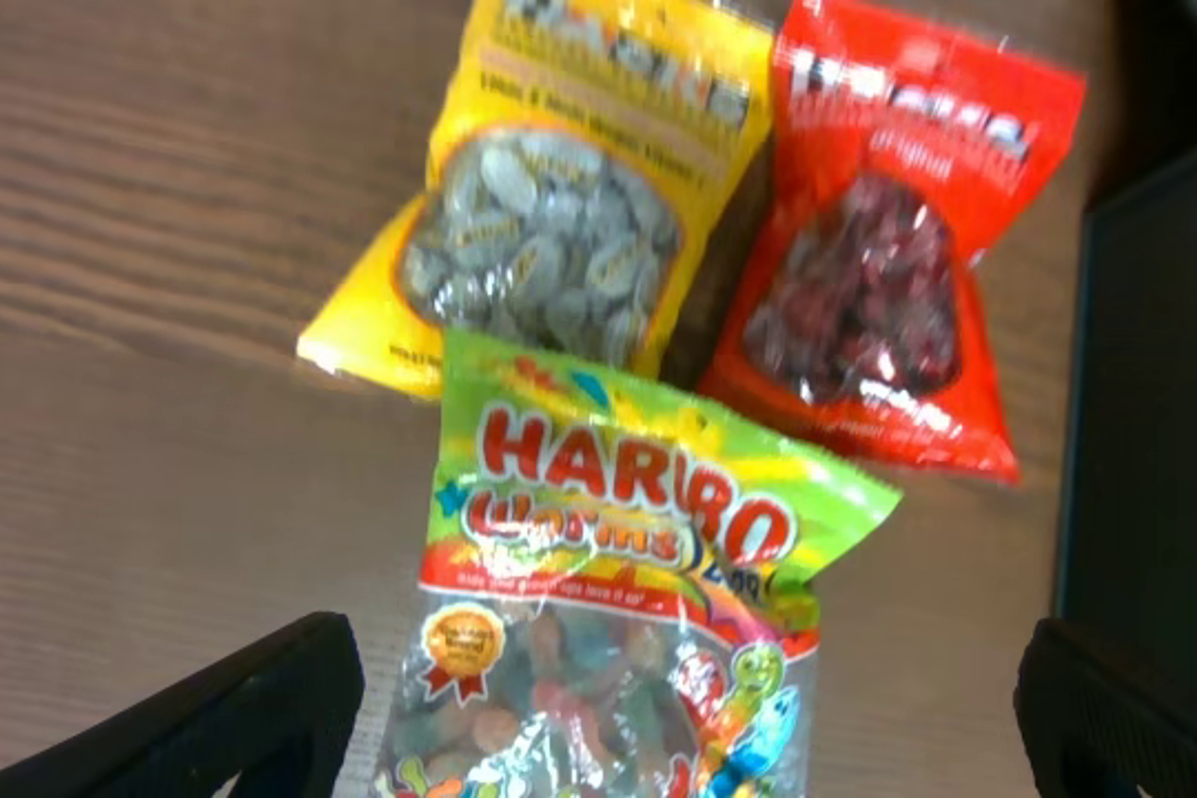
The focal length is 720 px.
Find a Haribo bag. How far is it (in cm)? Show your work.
Location: (641, 522)
Opposite edges: (423, 564), (817, 630)
Apparent size = √((817 - 423)² + (630 - 564)²) = 399 px
Real size ≈ 12.4 cm
Distance = focal length · real size / apparent size = 720 · 12.4 / 399 = 22.4 cm
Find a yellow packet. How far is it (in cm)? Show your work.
Location: (601, 129)
Opposite edges: (431, 145), (696, 268)
Apparent size = √((696 - 431)² + (268 - 145)²) = 292 px
Real size ≈ 9.2 cm
Distance = focal length · real size / apparent size = 720 · 9.2 / 292 = 22.7 cm
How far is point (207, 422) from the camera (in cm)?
22.9
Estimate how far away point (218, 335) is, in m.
0.23
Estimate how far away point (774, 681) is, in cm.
22.1
